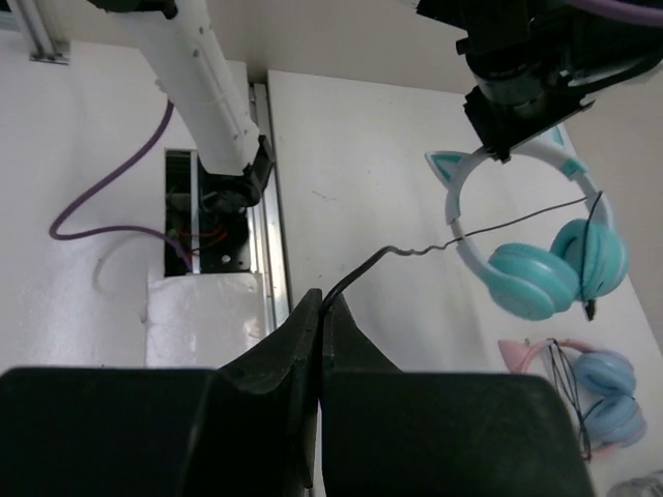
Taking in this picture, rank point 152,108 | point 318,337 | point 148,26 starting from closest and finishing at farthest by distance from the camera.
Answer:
point 318,337, point 148,26, point 152,108

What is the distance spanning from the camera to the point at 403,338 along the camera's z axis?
0.612 meters

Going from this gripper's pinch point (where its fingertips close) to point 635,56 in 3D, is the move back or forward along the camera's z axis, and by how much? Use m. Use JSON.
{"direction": "forward", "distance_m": 0.113}

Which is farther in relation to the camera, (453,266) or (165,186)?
(453,266)

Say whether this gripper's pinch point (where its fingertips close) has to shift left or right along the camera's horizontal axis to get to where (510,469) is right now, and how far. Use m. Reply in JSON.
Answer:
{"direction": "right", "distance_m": 0.018}

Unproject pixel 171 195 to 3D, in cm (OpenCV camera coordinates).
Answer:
(-24.6, -7.3, 58.9)

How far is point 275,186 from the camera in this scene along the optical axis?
2.149 feet

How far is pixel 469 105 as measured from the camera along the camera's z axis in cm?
40.0

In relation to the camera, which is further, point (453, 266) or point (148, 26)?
point (453, 266)

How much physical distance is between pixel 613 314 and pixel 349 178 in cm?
56.2

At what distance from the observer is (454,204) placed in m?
0.432

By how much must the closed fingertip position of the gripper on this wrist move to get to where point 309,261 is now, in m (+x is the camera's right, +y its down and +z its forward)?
(-0.041, 0.005, 0.467)

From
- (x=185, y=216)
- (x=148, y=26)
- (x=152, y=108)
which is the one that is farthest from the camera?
(x=152, y=108)

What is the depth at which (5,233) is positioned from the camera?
503 mm

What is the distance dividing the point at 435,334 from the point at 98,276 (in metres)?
0.481

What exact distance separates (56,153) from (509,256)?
603 millimetres

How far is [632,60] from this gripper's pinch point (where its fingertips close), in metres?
0.269

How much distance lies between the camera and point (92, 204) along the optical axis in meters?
0.549

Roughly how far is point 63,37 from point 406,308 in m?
0.674

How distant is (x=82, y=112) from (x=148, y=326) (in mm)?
342

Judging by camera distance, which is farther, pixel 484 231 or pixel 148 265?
pixel 484 231

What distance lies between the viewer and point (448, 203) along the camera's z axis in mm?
437

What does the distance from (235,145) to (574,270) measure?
37.4 cm

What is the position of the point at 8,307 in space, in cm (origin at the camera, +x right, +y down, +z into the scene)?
(-39.1, 7.2, 47.4)

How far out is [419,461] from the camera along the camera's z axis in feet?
0.096

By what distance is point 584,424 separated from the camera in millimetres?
622

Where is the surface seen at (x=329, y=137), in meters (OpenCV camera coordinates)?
(-0.019, -0.193, 0.722)
